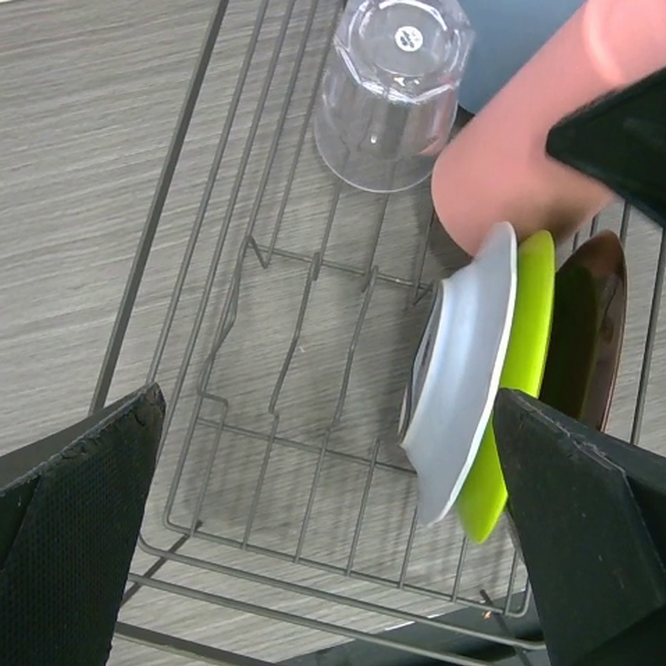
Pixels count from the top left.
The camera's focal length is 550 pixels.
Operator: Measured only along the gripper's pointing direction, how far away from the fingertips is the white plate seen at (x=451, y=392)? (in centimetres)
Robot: 4.0 cm
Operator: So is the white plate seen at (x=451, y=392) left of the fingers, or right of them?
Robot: right
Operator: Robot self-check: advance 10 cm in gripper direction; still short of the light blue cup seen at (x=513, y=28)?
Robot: yes
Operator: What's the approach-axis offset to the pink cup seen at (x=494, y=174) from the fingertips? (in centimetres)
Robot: 13.5 cm
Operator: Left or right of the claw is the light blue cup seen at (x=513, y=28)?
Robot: right
